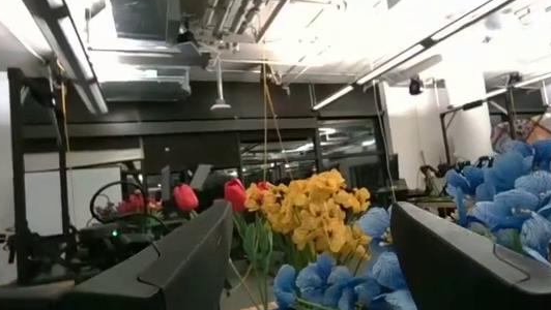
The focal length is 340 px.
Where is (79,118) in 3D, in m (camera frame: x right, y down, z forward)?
(-2.510, -0.469, 4.400)

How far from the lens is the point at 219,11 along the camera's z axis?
10.462 feet

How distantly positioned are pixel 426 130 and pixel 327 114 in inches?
57.26

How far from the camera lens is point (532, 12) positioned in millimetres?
3722

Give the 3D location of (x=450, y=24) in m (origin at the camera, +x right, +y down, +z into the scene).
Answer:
(1.510, -1.132, 2.861)

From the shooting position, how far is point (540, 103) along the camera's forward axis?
413.0cm

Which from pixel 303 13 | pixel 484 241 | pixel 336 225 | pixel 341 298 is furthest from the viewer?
pixel 303 13

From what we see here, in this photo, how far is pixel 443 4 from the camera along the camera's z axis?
2880mm

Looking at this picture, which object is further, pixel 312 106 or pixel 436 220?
pixel 312 106

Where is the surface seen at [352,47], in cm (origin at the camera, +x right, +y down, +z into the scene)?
(94.0, -131.2, 407.9)

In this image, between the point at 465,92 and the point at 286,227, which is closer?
the point at 286,227

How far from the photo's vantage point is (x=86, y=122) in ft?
14.483

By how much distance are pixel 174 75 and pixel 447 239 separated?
4405 millimetres

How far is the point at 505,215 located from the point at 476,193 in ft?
0.134

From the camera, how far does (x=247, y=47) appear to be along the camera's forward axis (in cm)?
408.4

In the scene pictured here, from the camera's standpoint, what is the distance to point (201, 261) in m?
0.076

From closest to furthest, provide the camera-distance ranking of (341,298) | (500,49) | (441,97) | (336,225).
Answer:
(341,298)
(336,225)
(500,49)
(441,97)

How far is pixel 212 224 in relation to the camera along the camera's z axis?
0.087 meters

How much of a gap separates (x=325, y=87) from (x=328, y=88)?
1.99 inches

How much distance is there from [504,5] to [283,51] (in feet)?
7.820

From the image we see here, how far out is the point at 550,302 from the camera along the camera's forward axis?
2.04 inches

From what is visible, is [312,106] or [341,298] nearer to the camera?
[341,298]

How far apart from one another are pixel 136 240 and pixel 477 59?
5030 mm
